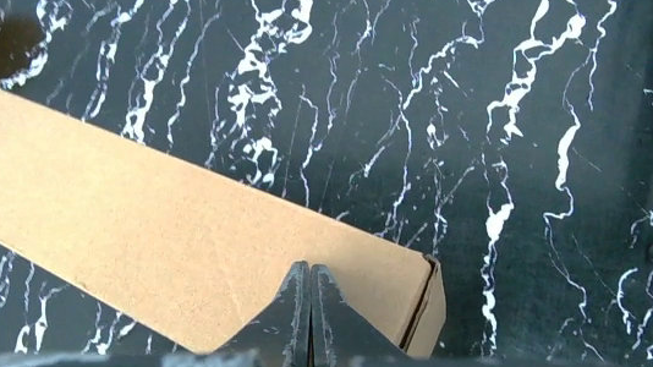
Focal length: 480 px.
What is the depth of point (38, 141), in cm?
21.7
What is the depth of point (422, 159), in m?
0.354
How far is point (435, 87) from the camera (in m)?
0.368
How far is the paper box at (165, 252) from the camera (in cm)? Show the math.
Physical size ≈ 6.2 cm
Edge pixels: (139, 321), (198, 168)
Apparent size = sqrt((198 - 139)^2 + (321 - 168)^2) = 164 px
Depth = focal length * physical size / apparent size = 480 * 6.2 / 164 = 18.1 cm
